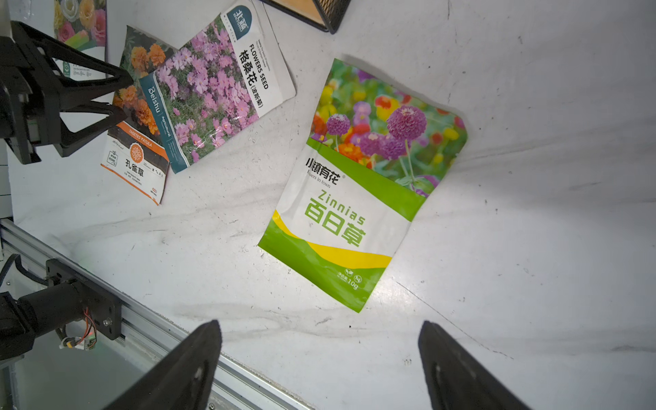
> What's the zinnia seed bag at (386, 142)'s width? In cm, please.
Approx. 11.9 cm
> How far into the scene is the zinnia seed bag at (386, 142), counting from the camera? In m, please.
Approx. 0.192 m
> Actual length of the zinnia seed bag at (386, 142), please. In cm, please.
Approx. 18.3 cm
